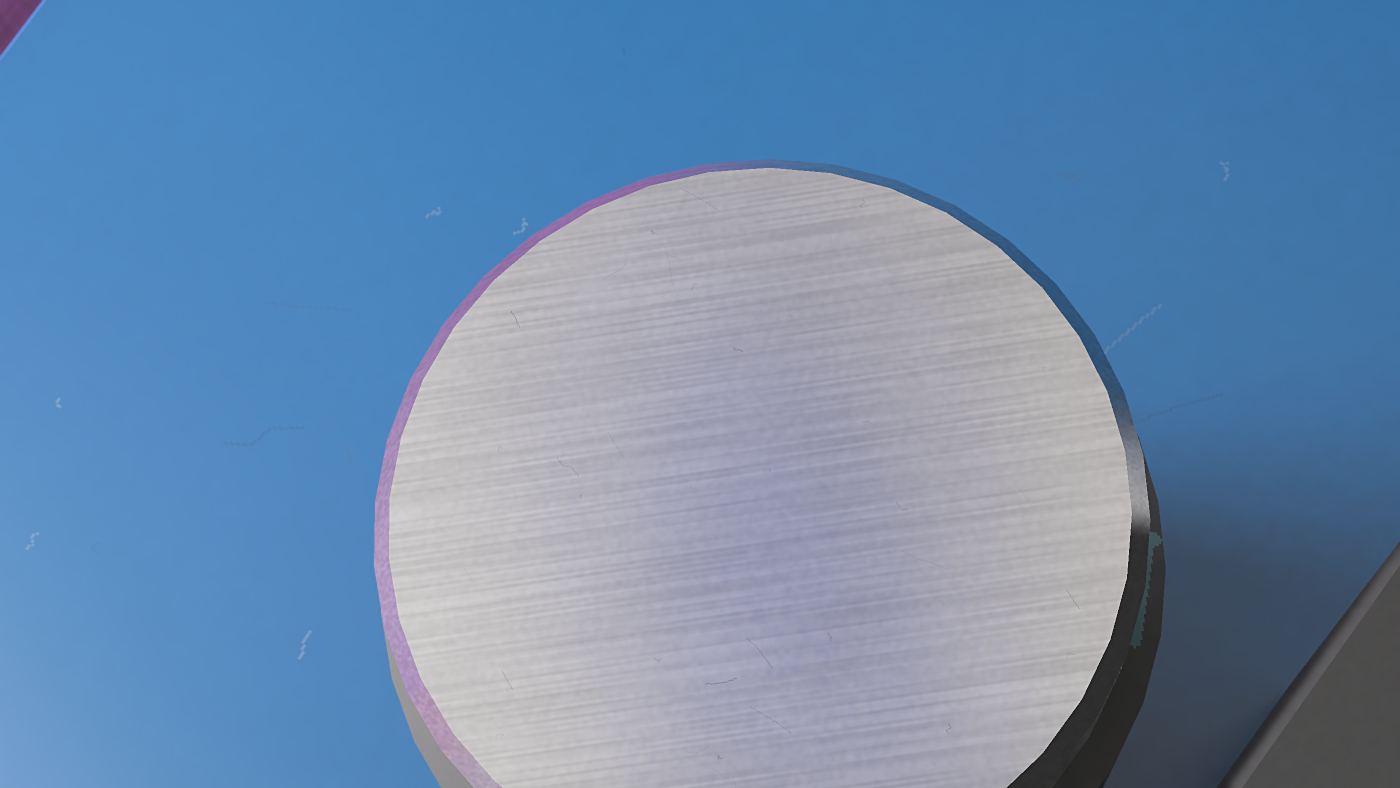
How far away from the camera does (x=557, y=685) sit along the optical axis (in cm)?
21.6

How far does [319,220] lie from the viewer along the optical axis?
1.227 ft

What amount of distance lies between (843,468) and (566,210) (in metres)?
0.159

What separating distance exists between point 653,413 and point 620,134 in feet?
0.515

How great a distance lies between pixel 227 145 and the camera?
14.99 inches

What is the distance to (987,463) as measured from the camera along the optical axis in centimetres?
22.0

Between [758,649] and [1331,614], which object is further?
[1331,614]

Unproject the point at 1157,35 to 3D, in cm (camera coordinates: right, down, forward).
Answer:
(7.8, -6.1, 37.1)

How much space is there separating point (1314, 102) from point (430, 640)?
20.9 cm

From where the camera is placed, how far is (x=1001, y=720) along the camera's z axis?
8.30 inches

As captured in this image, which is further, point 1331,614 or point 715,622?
point 1331,614

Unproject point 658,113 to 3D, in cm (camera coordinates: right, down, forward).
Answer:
(-0.7, -4.8, 37.5)

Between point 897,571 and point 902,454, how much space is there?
0.012 metres

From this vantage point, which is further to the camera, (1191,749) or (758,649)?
(1191,749)

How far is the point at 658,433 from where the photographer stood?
0.224 metres

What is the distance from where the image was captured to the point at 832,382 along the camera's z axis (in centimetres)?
22.4

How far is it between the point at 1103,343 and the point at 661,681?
0.522 ft

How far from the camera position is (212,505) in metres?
0.358

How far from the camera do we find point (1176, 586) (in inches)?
13.35

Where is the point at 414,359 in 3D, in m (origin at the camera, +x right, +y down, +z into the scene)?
(-0.048, -0.006, 0.364)

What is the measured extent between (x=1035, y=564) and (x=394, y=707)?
0.155 metres
